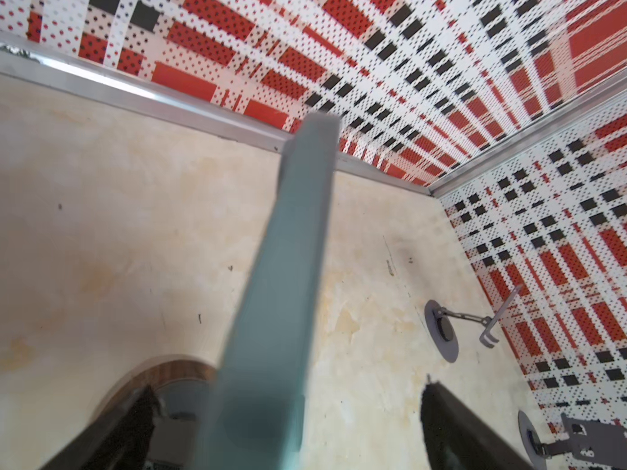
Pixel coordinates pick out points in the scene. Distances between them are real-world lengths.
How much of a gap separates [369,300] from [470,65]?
1.170 ft

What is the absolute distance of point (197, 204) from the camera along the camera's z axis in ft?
0.810

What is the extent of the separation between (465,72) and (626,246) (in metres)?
0.461

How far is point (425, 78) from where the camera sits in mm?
457

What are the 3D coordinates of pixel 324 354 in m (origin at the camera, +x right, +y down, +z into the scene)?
(0.008, 0.103, 0.283)

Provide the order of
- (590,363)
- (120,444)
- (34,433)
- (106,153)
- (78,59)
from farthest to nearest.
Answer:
(590,363)
(78,59)
(106,153)
(34,433)
(120,444)

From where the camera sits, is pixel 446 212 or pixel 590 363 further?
pixel 446 212

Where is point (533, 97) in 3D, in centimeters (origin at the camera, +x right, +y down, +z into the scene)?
(40.0, -23.7, 59.3)

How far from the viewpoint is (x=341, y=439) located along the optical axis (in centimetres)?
25.8

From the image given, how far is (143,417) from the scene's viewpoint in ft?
0.288

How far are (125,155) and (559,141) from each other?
0.816 meters

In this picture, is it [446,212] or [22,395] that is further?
[446,212]

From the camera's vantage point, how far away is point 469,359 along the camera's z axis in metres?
0.510

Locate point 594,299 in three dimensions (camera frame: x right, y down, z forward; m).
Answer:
(0.548, 0.117, 0.654)

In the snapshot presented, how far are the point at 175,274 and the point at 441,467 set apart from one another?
0.597 feet

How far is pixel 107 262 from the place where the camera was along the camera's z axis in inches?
7.02

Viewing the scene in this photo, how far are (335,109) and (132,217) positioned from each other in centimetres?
34.0

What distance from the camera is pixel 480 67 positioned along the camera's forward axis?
0.472 m

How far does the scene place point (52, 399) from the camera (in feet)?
0.449

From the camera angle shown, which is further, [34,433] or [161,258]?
[161,258]

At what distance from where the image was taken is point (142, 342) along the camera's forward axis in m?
0.175

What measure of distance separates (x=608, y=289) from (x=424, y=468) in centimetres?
56.9

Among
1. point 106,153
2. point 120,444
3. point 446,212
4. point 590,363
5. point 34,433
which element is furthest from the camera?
point 446,212
